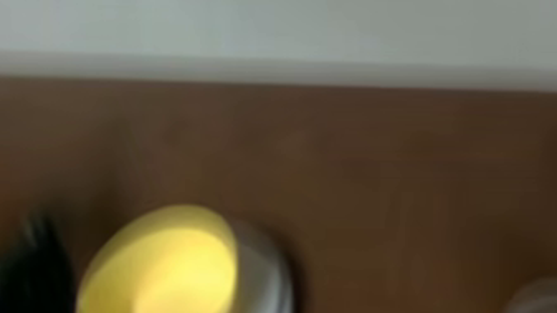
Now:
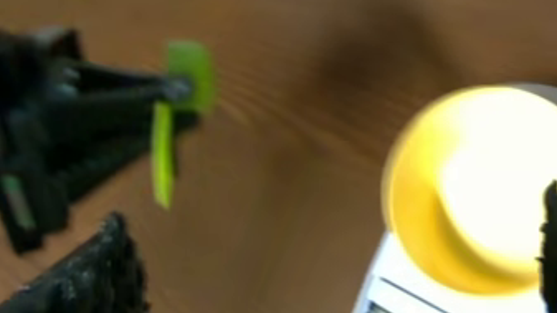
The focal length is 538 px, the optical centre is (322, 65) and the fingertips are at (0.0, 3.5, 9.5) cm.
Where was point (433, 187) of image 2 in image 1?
[123, 312]
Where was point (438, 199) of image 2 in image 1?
out of view
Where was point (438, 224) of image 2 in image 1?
out of view
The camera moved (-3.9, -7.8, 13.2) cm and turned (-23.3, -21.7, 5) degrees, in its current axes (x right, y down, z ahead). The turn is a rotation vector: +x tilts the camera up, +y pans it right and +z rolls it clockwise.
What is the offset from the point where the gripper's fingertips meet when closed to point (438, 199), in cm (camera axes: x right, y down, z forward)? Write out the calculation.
In image 1: out of view, so can't triangulate
Depth: about 34.0 cm
Right of the camera = (x - centre x) * depth / focal length = (438 - 322) * 34.0 / 538 = 7.3 cm
Down from the camera = (y - centre y) * depth / focal length = (199 - 65) * 34.0 / 538 = 8.5 cm
Offset = (right, down, depth) - fingertips = (7.3, 8.5, 34.0) - (0.0, 3.5, 9.5) = (7.3, 5.0, 24.5) cm
Is that point where the fingertips would close? no
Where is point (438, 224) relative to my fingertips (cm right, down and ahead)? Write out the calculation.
In image 1: out of view, so can't triangulate
Depth: about 33.2 cm
Right of the camera = (x - centre x) * depth / focal length = (438 - 322) * 33.2 / 538 = 7.2 cm
Down from the camera = (y - centre y) * depth / focal length = (224 - 65) * 33.2 / 538 = 9.8 cm
Offset = (right, down, depth) - fingertips = (7.2, 9.8, 33.2) - (0.0, 3.5, 9.5) = (7.2, 6.3, 23.7) cm
Is that point where the fingertips would close? no
